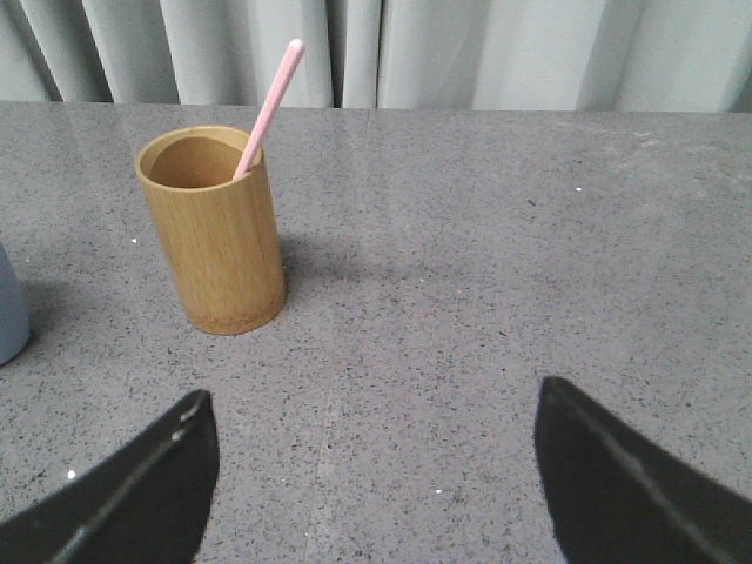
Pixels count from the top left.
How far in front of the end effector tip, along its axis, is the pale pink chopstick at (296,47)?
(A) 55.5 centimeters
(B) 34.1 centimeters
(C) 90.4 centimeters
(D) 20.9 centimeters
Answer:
(D)
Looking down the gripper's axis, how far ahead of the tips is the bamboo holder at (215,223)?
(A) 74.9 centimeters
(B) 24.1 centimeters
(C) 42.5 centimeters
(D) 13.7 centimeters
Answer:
(B)
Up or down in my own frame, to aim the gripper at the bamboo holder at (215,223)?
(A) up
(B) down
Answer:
(B)
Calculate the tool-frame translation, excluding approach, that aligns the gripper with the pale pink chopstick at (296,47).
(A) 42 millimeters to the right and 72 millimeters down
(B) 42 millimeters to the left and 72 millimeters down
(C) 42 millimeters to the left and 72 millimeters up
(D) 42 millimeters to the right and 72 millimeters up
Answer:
(C)
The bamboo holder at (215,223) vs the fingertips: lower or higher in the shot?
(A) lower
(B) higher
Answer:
(B)
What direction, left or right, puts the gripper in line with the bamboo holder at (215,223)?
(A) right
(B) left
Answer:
(B)
